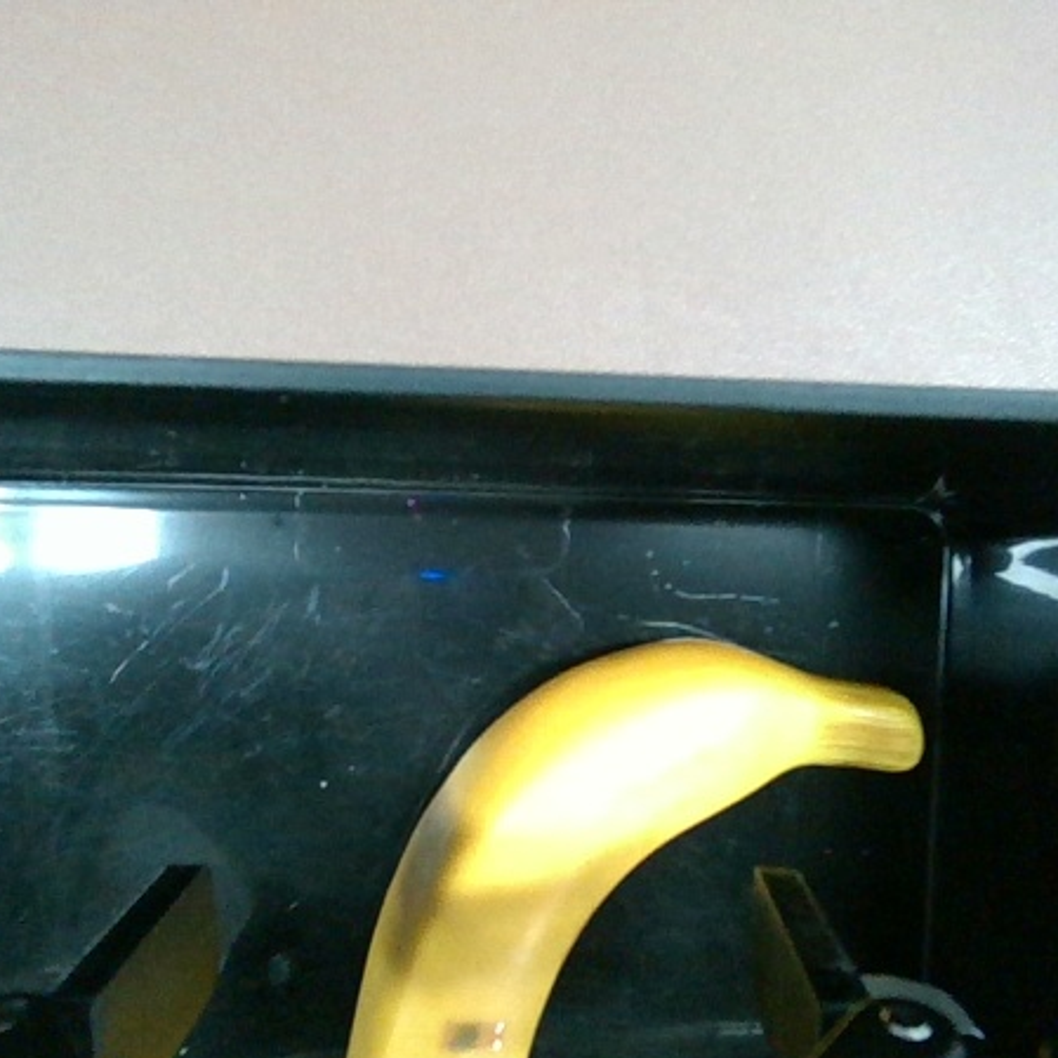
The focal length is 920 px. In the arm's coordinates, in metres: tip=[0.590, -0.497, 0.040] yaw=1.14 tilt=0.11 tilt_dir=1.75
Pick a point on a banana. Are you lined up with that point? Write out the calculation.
Banana: pixel (644, 741)
Going straight down, the gripper lands at: (482, 914)
Gap right in the picture ~ 0.031 m
Gap up in the picture ~ 0.030 m
Picture right, in the arm's axes = (cos(yaw), sin(yaw)) = (cos(1.14), sin(1.14)) = (0.418, 0.909)
Picture up, in the arm's axes = (-sin(yaw), cos(yaw)) = (-0.909, 0.418)
Move = gap right * picture right + gap up * picture up = 0.031 * (0.418, 0.909) + 0.030 * (-0.909, 0.418) = (-0.014, 0.041) m
New position = tip + move = (0.590, -0.497) + (-0.014, 0.041) = (0.576, -0.456) m
Distance to move = sqrt((-0.014)**2 + 0.041**2) = 0.043 m
Lined up (within 0.02 m)? 0.043 >= 0.02, so no
